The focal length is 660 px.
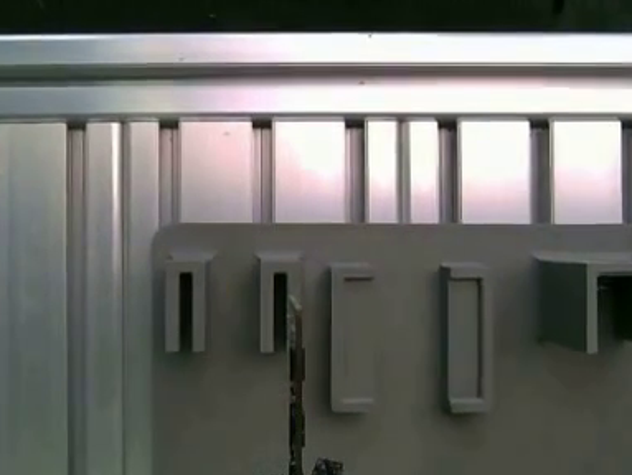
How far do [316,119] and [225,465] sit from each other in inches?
5.89

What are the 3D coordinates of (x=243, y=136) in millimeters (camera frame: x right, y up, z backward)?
(-31, 43, -276)

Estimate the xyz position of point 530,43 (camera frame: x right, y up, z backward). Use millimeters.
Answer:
(91, 83, -287)

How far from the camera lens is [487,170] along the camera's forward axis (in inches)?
11.27

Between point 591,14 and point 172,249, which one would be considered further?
point 591,14

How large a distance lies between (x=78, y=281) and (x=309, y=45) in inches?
5.51

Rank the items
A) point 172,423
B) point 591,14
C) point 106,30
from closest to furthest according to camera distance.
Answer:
1. point 172,423
2. point 106,30
3. point 591,14

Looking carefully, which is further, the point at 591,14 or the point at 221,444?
the point at 591,14

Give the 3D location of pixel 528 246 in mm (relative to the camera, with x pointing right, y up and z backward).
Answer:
(88, -4, -281)

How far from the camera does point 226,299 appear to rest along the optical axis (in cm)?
26.8

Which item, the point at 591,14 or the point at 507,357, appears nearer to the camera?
the point at 507,357

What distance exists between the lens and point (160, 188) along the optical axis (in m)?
0.274

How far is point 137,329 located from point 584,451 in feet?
0.633

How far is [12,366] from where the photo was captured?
0.871 feet

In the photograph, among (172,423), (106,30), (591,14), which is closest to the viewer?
(172,423)

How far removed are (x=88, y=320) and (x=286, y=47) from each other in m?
0.143

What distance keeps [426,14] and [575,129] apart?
2.853 feet

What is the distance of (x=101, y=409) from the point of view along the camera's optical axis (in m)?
0.270

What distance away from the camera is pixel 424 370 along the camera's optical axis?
0.276 m

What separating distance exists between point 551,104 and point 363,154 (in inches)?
3.28

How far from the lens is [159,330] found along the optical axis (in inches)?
10.53

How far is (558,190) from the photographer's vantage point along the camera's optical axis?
0.950ft

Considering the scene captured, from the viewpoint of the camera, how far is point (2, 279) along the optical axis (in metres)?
0.265
